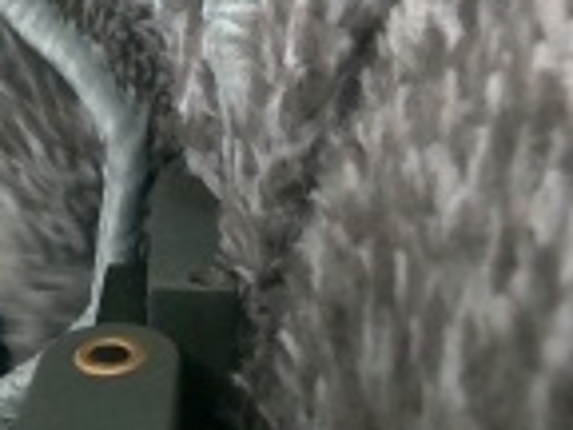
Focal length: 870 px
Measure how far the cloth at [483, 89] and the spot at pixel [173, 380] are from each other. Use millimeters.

35 millimeters

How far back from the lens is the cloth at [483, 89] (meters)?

0.064 meters

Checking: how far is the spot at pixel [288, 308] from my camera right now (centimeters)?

7.9 centimeters

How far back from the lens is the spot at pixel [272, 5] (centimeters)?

8.0 centimeters

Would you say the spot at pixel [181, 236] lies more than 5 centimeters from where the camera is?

yes

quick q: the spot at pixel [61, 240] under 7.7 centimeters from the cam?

no

